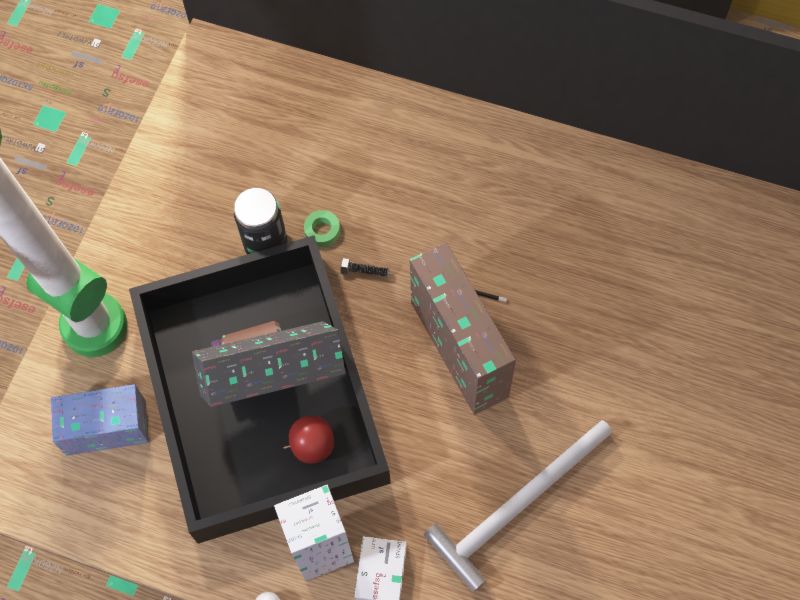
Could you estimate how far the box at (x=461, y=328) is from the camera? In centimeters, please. 177
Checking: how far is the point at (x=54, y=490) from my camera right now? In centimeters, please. 186
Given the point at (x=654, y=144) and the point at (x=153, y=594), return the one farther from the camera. point at (x=153, y=594)
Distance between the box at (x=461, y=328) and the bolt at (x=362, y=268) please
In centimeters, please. 27
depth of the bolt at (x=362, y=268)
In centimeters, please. 197
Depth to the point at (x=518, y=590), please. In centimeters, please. 178
